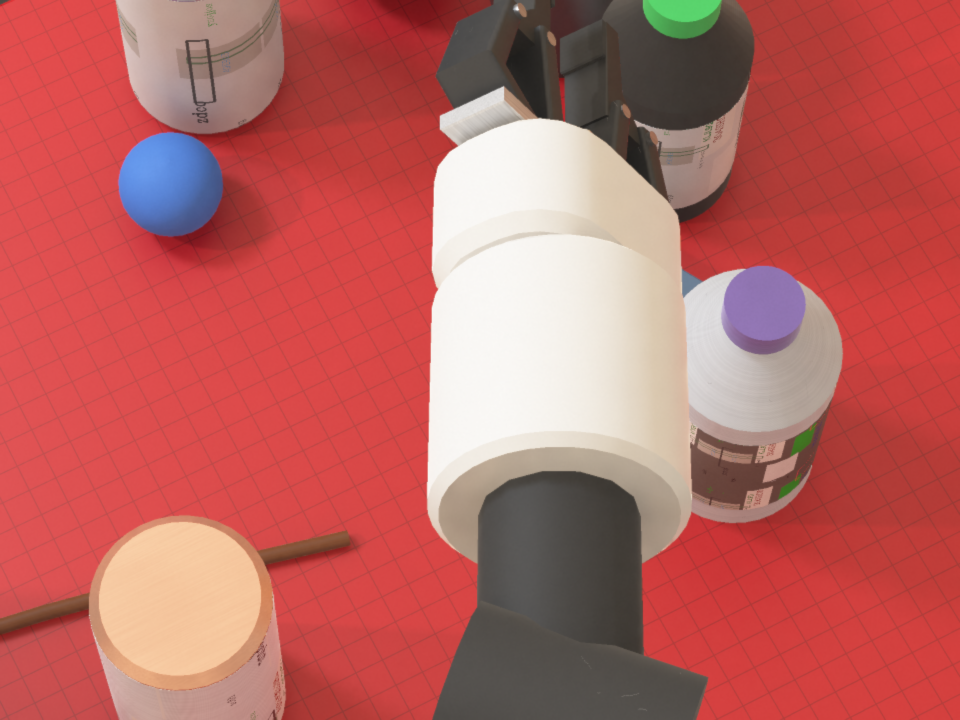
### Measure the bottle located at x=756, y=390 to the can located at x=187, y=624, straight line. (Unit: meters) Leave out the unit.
0.23

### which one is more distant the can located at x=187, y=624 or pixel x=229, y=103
pixel x=229, y=103

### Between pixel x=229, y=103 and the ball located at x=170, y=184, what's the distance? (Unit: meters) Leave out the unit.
0.05

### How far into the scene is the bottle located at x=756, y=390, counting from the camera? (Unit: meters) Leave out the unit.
1.21

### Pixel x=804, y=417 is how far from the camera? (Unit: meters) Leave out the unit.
1.22

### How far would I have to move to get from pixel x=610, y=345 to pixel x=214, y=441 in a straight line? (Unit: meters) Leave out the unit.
0.47

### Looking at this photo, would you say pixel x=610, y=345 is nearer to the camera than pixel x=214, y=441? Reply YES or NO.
YES.

